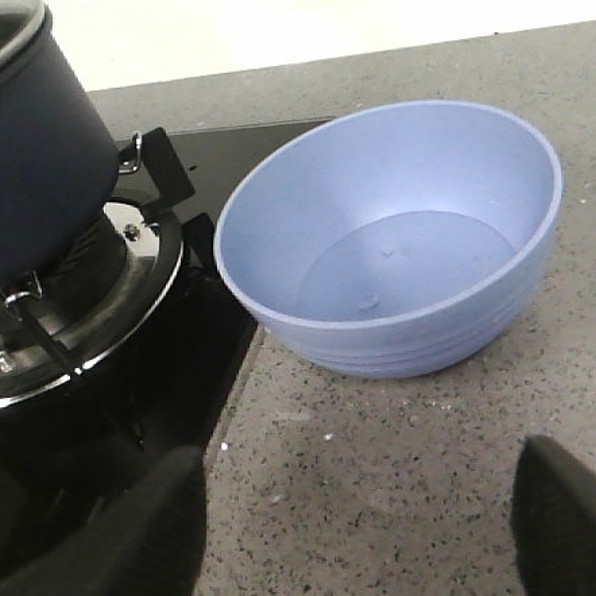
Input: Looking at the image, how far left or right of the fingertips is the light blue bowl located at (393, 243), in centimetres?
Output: 1.8 centimetres to the right
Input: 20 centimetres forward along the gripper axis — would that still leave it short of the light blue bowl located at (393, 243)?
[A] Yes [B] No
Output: A
